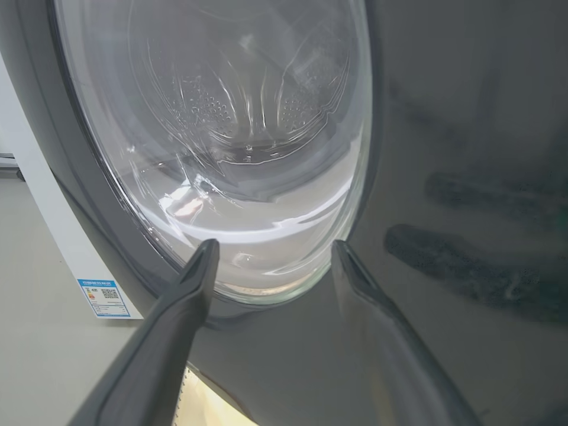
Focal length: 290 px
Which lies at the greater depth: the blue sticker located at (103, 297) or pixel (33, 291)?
pixel (33, 291)
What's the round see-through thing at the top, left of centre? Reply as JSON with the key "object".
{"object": "glass door of a front-loading washing machine"}
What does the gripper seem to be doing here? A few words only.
reaching toward the washing machine door
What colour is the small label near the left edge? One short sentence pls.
The label is blue and white.
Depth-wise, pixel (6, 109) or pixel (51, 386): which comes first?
pixel (6, 109)
